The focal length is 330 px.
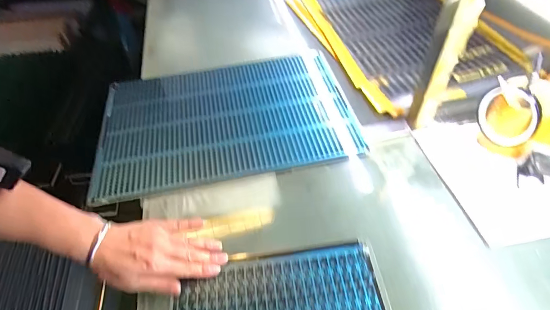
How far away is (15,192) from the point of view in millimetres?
374

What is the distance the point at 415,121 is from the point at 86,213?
0.532 meters

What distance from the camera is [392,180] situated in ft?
1.798

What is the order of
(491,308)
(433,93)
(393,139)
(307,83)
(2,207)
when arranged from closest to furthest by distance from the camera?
(2,207), (491,308), (433,93), (393,139), (307,83)

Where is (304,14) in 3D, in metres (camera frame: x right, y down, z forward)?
(0.084, -0.397, 0.946)

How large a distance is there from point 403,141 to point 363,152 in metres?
0.078

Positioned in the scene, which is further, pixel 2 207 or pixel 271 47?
pixel 271 47

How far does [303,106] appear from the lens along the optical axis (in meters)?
0.668

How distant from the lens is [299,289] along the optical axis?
1.403ft

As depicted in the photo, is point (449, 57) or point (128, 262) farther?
point (449, 57)

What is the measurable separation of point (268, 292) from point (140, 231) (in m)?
0.184

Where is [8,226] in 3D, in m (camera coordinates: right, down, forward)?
(-0.296, 0.079, 0.372)

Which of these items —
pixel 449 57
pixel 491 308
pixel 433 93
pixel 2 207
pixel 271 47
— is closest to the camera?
pixel 2 207

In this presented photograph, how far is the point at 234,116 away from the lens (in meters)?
0.660

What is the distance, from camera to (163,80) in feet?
2.504

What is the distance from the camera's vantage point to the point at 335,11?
89.2 centimetres

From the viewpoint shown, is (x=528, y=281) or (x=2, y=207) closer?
(x=2, y=207)

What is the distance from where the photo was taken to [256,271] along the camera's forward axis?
44.6 centimetres

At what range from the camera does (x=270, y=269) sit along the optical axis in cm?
44.9

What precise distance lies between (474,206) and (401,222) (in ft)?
0.359

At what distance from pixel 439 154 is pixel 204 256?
1.347 ft

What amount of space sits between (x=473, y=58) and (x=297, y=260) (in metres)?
0.602

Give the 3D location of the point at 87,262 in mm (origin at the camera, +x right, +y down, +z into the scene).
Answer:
(-227, 130, 405)
